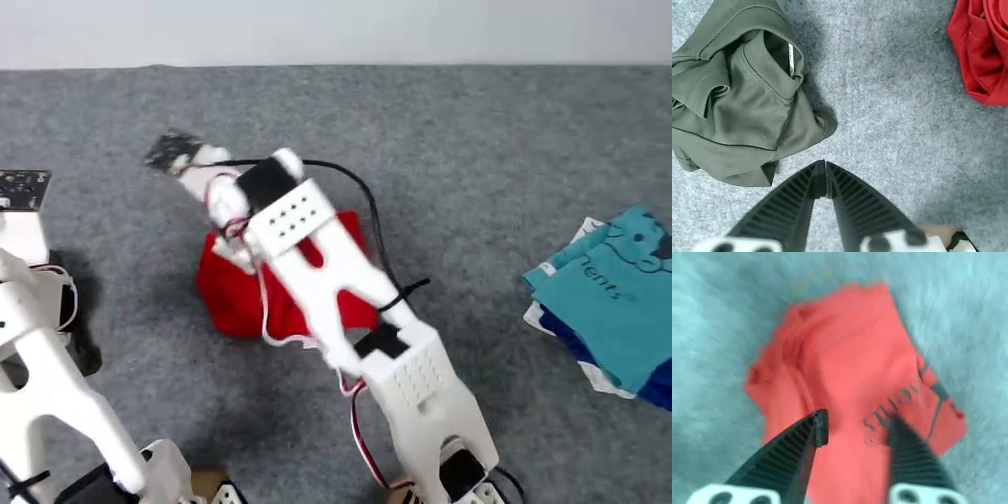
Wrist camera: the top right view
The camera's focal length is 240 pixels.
**Check whether the distance from the camera to pixel (x=919, y=18) is below 10cm. True or false?**
false

**Estimate how far from the lens the red shirt at (x=979, y=52) is.**
about 18.3cm

**Give me the range from the camera to pixel (x=996, y=145).**
about 22.6cm

**depth check: pixel (x=855, y=127) vs the bunched olive-green shirt at (x=740, y=99), which is farther**
pixel (x=855, y=127)

**Depth to pixel (x=733, y=148), please.**
about 19.5cm

**What's the camera's distance to pixel (x=899, y=126)?**
about 22.9cm

